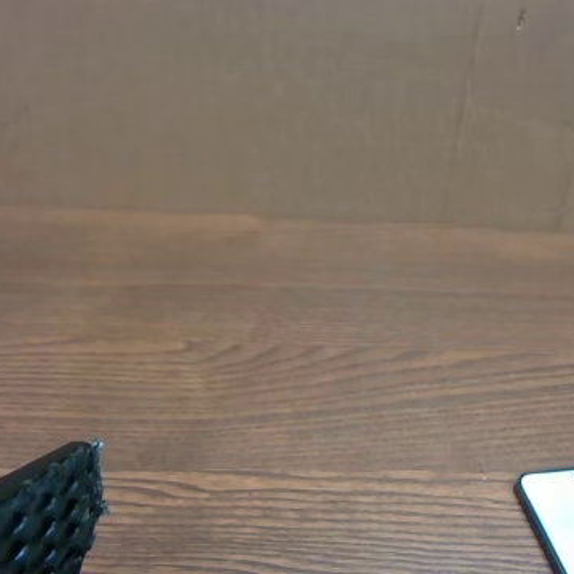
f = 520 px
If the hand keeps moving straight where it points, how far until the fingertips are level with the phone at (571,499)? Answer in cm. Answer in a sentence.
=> The axial distance from the jaws to the phone at (571,499) is 13.5cm.
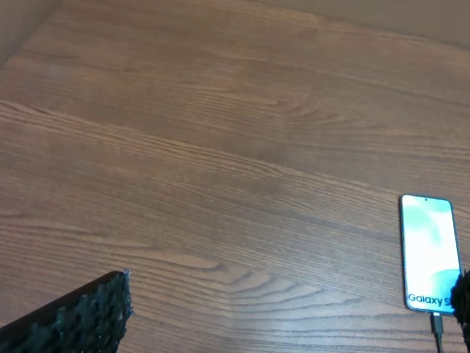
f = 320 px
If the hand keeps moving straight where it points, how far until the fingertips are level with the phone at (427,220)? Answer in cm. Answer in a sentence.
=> The axial distance from the jaws to the phone at (427,220) is 30.4cm.
